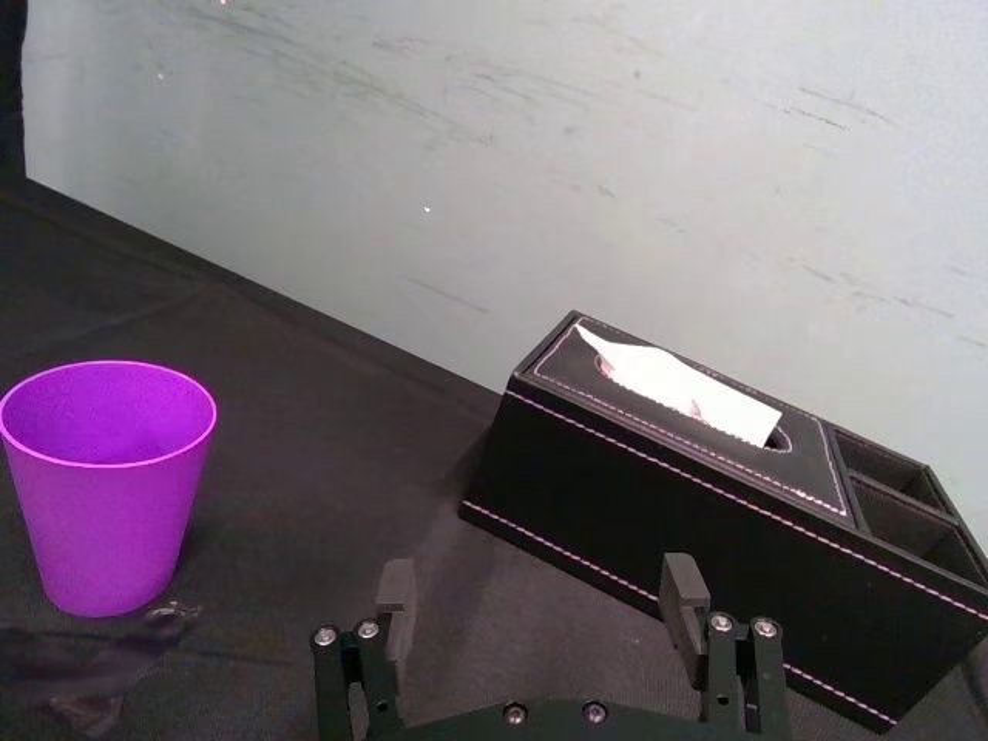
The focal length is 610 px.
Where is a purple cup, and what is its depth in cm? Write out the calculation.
Location: (104, 436)
Edge pixels: (91, 362), (157, 595)
Apparent size = sqrt((157 - 91)^2 + (595 - 362)^2) = 242 px
True size ≈ 9.3 cm
Distance from the camera = focal length * true size / apparent size = 610 * 9.3 / 242 = 23.4 cm
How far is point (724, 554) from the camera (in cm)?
29.0
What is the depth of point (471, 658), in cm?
26.4
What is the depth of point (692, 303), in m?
0.655
